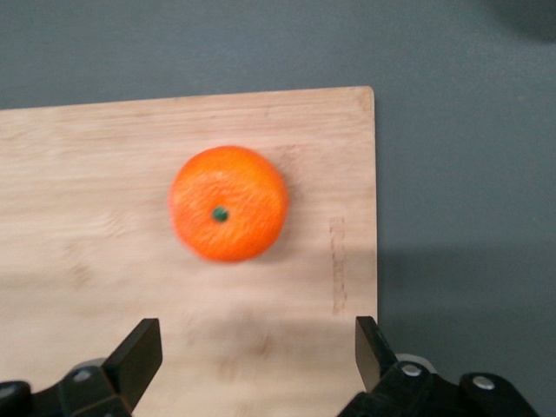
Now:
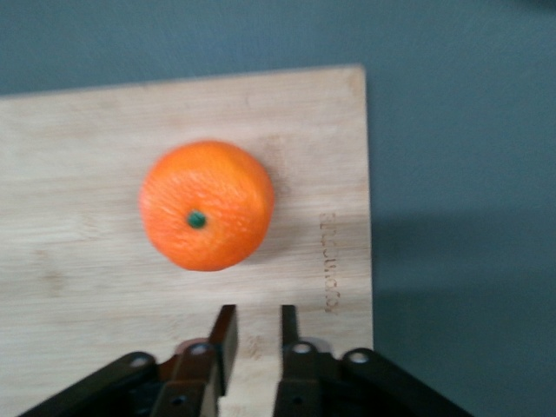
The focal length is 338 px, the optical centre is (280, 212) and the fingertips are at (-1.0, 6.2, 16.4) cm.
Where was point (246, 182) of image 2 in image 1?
[265, 183]
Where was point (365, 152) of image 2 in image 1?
[373, 163]
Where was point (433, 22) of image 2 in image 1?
[437, 48]
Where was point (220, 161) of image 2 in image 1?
[243, 163]
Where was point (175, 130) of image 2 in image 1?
[201, 138]
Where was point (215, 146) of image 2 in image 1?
[238, 151]
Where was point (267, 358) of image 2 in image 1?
[274, 359]
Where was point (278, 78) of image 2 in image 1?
[296, 94]
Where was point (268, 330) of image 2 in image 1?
[276, 333]
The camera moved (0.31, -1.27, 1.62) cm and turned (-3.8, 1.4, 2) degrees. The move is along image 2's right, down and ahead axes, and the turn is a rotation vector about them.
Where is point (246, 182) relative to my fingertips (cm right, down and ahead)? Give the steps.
In image 1: (265, 183)
Lens distortion: small
With the camera's turn undone = (265, 183) rotated by (3.8, -1.4, -2) degrees = (255, 161)
Parallax in y = 161 - 182 = -21 px
Pixels from centre = 161 - 212 = -51 px
Depth = (focal length · move down - pixels from centre · move ahead) / parallax = (338 · (-1.27) - (-51) · 1.62) / (-21) = (-429.26 - (-82.62)) / (-21) = -346.64 / (-21) = 16.5 cm
Right of the camera = (x - centre x) · depth / focal length = (246 - 280) · 16.5 / 338 = -1.7 cm
Down from the camera = (y - centre y) · depth / focal length = (182 - 212) · 16.5 / 338 = -1.5 cm
From the fingertips = (right, down, depth) - fingertips = (-1.7, -1.5, 16.5) - (-1.0, 6.2, 16.4) = (-0.7, -7.7, 0.1) cm
If I closed now, would that point be between the fingertips? no
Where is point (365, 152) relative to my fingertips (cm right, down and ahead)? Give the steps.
In image 1: (373, 163)
Lens distortion: small
With the camera's turn undone = (373, 163) rotated by (3.8, -1.4, -2) degrees = (363, 137)
Parallax in y = 137 - 152 = -15 px
Pixels from centre = 137 - 212 = -75 px
Depth = (focal length · move down - pixels from centre · move ahead) / parallax = (338 · (-1.27) - (-75) · 1.62) / (-15) = (-429.26 - (-121.5)) / (-15) = -307.76 / (-15) = 20.5 cm
Right of the camera = (x - centre x) · depth / focal length = (365 - 280) · 20.5 / 338 = 5.2 cm
Down from the camera = (y - centre y) · depth / focal length = (152 - 212) · 20.5 / 338 = -3.6 cm
From the fingertips = (right, down, depth) - fingertips = (5.2, -3.6, 20.5) - (-1.0, 6.2, 16.4) = (6.2, -9.8, 4.1) cm
If I closed now, would that point be between the fingertips? no
